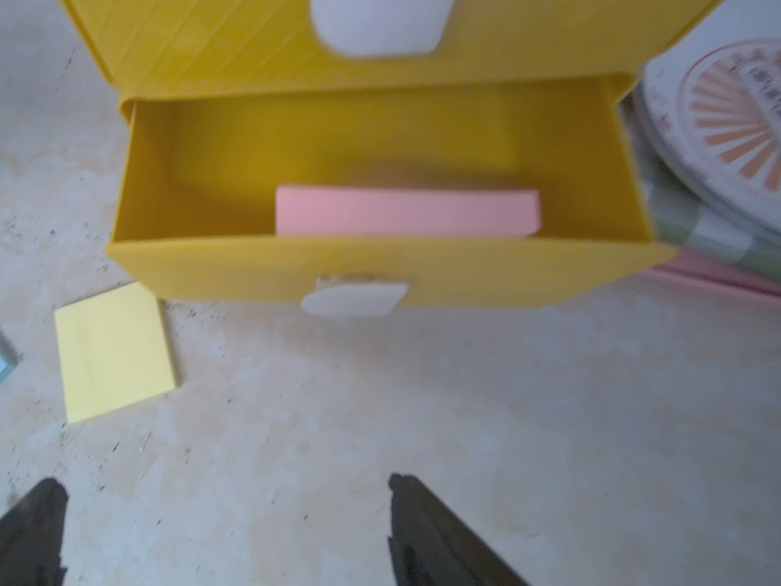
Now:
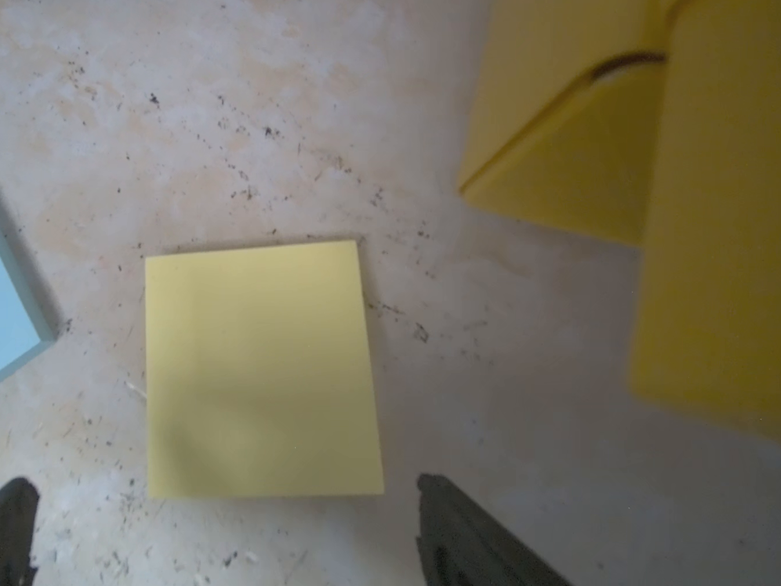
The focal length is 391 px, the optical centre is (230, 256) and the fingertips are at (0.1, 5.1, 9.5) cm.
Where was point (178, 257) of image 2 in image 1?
[70, 306]
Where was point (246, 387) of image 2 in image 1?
[109, 359]
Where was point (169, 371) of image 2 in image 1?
[72, 362]
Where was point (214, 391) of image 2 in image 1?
[95, 365]
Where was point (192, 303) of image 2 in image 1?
[79, 326]
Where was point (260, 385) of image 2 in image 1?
[116, 356]
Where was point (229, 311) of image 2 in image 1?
[97, 325]
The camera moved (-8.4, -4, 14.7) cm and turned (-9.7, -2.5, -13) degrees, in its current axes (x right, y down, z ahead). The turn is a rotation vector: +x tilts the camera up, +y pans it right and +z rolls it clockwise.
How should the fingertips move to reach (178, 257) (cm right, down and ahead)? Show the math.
Same point in image 1: (70, 306)
Lens distortion: small
With the camera's turn undone = (70, 306) rotated by (9.7, 2.5, 13) degrees = (90, 205)
Disparity in x = 90 - 178 = -88 px
Pixels from centre = 90 - 230 = -140 px
Depth = (focal length × move right - pixels from centre × move ahead) / disparity = (391 × (-8.4) - (-140) × 14.7) / (-88) = (-3284.4 - (-2058)) / (-88) = -1226.4 / (-88) = 13.9 cm
Right of the camera = (x - centre x) × depth / focal length = (178 - 230) × 13.9 / 391 = -1.8 cm
Down from the camera = (y - centre y) × depth / focal length = (257 - 256) × 13.9 / 391 = 0.0 cm
From the fingertips = (right, down, depth) - fingertips = (-1.8, 0.0, 13.9) - (0.1, 5.1, 9.5) = (-1.9, -5.1, 4.4) cm
Between the fingers? no
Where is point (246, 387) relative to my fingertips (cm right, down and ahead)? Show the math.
Same point in image 1: (109, 359)
Lens distortion: small
With the camera's turn undone = (109, 359) rotated by (9.7, 2.5, 13) degrees = (118, 264)
Disparity in x = 118 - 246 = -128 px
Pixels from centre = 118 - 230 = -112 px
Depth = (focal length × move right - pixels from centre × move ahead) / disparity = (391 × (-8.4) - (-112) × 14.7) / (-128) = (-3284.4 - (-1646.4)) / (-128) = -1638 / (-128) = 12.8 cm
Right of the camera ≈ 0.5 cm
Down from the camera ≈ 4.0 cm
From the fingertips = (right, down, depth) - fingertips = (0.5, 4.0, 12.8) - (0.1, 5.1, 9.5) = (0.4, -1.1, 3.3) cm
Between the fingers? no
